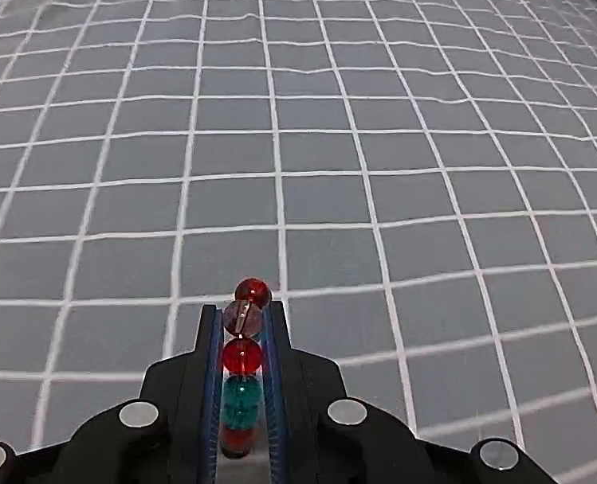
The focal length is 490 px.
1. depth from camera for the spot at pixel 312,423
Measure in metres.
Somewhere near 0.076 m.
2. Work out how far the spot at pixel 217,1 is from the camera's viewpoint. Measure in metres.
Its depth is about 0.390 m.
3. At what distance from the camera does the spot at pixel 404,341 appear? Measure in metres.
I'd say 0.213 m.
4. How far off is the spot at pixel 428,434 from whoever took this picture? Measure in metres.
Depth: 0.187 m.
5. The spot at pixel 244,3 is how far from the camera? Measure in metres.
Approximately 0.393 m.
6. Which is nearest the camera out of the spot at pixel 314,115 and the spot at pixel 441,291?
Closer: the spot at pixel 441,291
